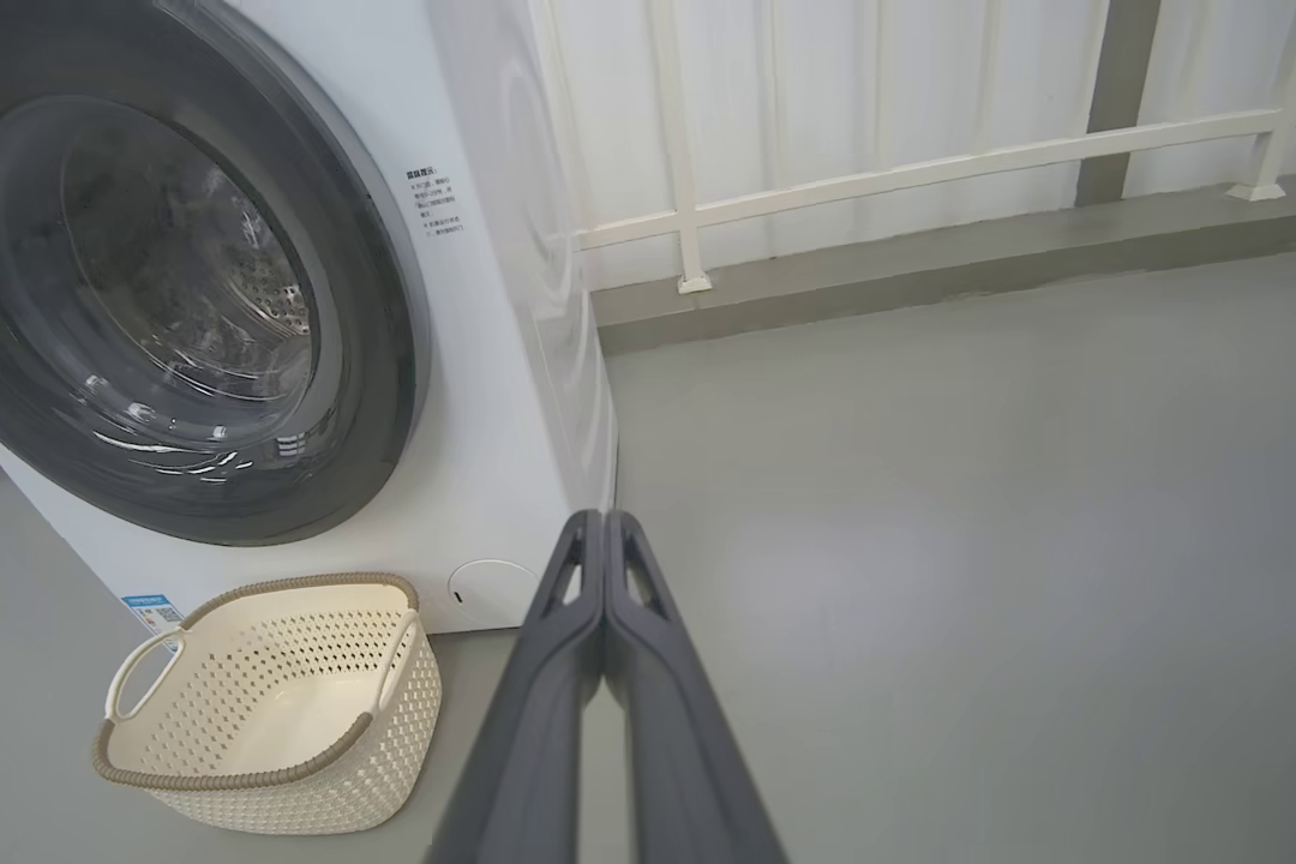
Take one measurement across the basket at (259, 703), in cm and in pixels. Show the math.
True span ~ 30.4 cm
Edges: (106, 703), (439, 703)
Apparent span = 439 - 106 = 333 px
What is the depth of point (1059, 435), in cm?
73.4
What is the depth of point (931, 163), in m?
1.12
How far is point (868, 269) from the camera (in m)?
1.20
